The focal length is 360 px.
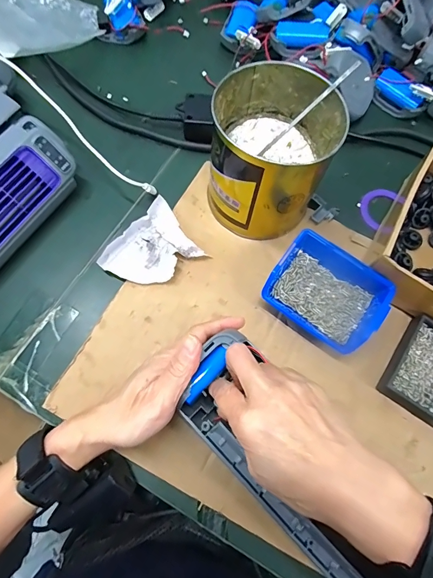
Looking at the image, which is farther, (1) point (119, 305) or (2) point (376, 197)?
(2) point (376, 197)

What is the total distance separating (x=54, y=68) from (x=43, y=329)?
0.344 m

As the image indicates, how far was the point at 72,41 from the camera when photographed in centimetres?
45.4

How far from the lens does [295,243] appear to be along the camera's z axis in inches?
14.17

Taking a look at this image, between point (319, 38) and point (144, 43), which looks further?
point (144, 43)

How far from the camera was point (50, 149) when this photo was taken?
371 mm

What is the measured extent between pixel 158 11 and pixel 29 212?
1.209 ft

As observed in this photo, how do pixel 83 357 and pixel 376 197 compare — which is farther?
pixel 376 197

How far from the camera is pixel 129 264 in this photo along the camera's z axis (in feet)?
1.262

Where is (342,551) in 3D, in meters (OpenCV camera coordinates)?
(0.090, 0.186, 0.254)

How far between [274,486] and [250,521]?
112mm

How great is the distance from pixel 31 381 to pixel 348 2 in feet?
2.094

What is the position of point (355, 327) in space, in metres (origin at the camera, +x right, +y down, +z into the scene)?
(0.140, 0.039, 0.360)

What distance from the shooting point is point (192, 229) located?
0.406m

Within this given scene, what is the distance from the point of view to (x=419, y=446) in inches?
13.65

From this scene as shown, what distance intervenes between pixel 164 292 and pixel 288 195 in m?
0.160

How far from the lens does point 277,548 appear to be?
1.010 feet

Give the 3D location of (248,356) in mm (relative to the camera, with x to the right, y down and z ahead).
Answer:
(24, 51, 272)

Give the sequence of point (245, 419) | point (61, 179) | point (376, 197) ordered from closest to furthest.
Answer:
point (245, 419) → point (61, 179) → point (376, 197)

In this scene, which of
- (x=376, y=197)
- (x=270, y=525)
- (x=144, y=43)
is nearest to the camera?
(x=270, y=525)

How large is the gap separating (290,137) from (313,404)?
279 millimetres

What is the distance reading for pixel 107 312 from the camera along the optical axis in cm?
37.0

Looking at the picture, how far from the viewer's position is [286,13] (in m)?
0.467
